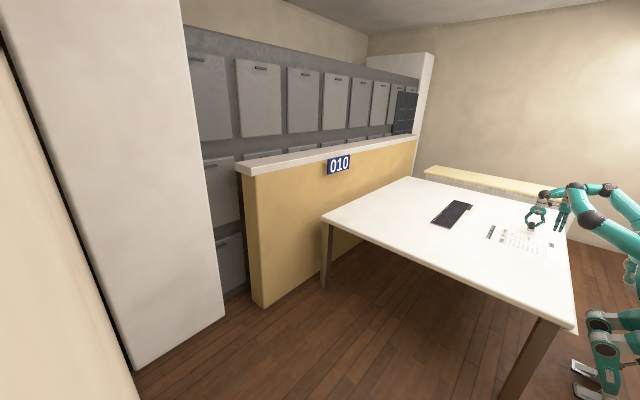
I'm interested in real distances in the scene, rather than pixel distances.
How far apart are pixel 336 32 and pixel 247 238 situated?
11.654 feet

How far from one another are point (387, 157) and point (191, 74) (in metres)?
2.158

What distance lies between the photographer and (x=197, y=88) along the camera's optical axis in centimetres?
139.2

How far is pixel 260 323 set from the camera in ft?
6.099

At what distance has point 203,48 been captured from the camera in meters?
1.384

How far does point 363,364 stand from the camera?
1.601 m

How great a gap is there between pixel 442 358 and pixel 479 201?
4.880 feet

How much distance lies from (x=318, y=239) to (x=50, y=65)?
1.902 m

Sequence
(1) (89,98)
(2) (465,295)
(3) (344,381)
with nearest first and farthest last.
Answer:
(1) (89,98)
(3) (344,381)
(2) (465,295)

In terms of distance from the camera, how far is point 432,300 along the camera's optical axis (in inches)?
84.55

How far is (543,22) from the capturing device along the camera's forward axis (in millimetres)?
2918

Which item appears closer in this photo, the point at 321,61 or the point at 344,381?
the point at 344,381

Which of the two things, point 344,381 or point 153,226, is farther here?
point 344,381

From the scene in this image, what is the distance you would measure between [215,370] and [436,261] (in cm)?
153.1

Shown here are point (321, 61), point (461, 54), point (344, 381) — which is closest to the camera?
point (344, 381)

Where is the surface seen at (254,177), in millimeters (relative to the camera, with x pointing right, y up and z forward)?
(-418, 143, 1545)

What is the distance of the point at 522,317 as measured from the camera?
2013mm

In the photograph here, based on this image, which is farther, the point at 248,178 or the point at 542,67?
the point at 542,67

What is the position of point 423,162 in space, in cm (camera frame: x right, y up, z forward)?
(183.0, 66.3, 428.5)

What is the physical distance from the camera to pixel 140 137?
1.176 metres

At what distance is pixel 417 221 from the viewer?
6.322 feet

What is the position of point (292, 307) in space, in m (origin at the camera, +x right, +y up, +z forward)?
(-0.229, -0.893, 2.014)

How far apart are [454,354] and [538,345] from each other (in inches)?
25.02
